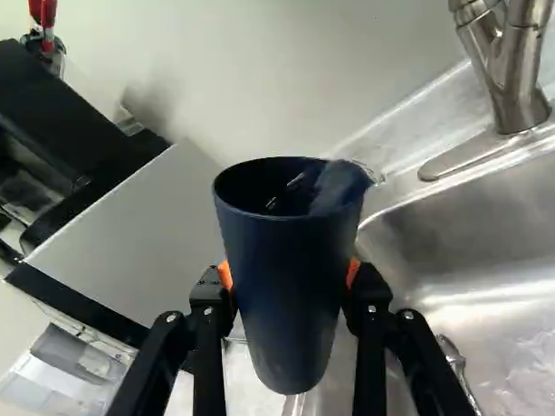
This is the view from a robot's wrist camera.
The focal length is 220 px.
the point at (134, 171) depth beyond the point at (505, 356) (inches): 6
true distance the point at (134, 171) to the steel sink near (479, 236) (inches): 24
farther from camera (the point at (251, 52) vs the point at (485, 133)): point at (251, 52)
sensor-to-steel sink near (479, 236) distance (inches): 12
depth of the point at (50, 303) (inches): 11
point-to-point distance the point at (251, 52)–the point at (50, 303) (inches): 19
